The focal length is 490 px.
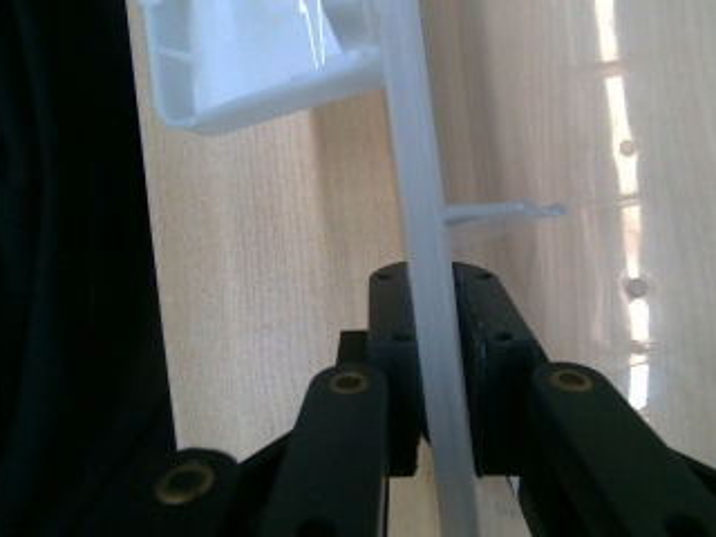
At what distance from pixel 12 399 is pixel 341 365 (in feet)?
0.56

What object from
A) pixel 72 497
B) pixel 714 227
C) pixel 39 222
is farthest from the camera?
pixel 72 497

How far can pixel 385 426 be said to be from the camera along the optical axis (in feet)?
0.20

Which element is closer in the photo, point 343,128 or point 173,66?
point 173,66

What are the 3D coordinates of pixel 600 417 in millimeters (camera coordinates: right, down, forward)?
(31, 19, 60)

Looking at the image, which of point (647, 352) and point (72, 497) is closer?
point (647, 352)

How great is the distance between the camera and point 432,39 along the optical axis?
0.16m

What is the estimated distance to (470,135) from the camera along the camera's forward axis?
0.518 ft

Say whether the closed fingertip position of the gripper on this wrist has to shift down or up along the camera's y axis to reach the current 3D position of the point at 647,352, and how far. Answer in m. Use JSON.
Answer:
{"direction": "down", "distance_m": 0.021}

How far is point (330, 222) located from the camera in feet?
0.53

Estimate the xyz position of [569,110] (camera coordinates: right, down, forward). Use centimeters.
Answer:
(7.0, -5.2, 15.5)

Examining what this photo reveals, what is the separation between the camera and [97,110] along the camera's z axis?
0.19m

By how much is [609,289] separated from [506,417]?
10.2 centimetres

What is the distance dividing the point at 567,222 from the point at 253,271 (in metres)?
0.10

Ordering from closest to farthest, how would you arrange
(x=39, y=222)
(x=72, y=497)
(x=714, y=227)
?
1. (x=714, y=227)
2. (x=39, y=222)
3. (x=72, y=497)

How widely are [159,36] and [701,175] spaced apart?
0.531 ft

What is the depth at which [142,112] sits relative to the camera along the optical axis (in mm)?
167

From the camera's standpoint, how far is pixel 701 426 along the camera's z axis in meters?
0.15

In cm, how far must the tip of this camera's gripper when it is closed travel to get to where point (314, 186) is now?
6.8

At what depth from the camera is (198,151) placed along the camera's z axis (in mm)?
165

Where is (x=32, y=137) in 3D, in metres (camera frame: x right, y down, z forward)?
(-0.116, -0.047, 0.180)

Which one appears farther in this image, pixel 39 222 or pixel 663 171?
pixel 39 222

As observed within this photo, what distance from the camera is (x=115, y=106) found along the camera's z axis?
199 millimetres

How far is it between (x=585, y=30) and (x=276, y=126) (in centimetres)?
10.7

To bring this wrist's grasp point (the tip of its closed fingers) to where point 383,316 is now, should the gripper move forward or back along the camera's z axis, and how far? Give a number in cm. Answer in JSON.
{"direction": "back", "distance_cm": 2.8}

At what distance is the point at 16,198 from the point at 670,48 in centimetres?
22.7

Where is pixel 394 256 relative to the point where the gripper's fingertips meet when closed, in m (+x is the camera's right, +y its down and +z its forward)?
(-0.004, -0.011, 0.049)
